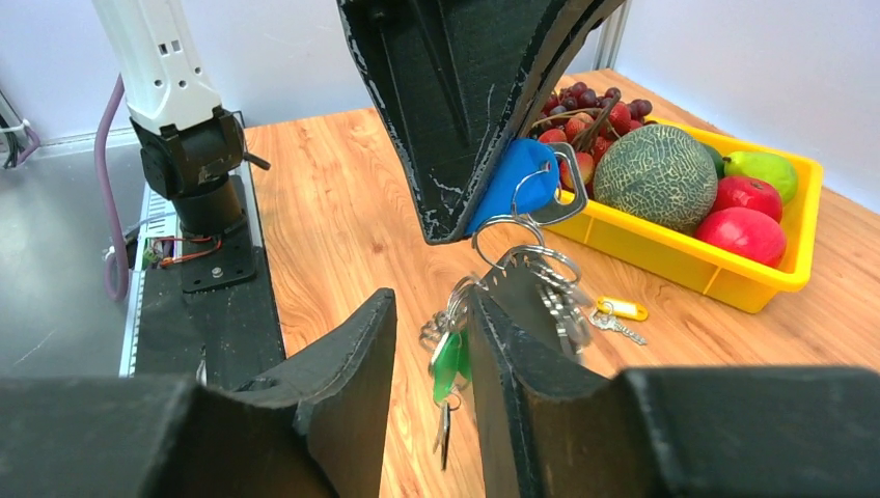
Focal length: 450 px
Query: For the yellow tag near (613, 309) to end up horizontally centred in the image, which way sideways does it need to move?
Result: Left
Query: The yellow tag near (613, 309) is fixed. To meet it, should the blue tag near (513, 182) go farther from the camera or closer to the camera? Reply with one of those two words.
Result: Farther
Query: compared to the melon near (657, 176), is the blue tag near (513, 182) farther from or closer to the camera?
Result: Closer
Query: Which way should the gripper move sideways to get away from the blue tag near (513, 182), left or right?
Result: Left
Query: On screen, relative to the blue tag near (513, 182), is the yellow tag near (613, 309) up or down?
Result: Down
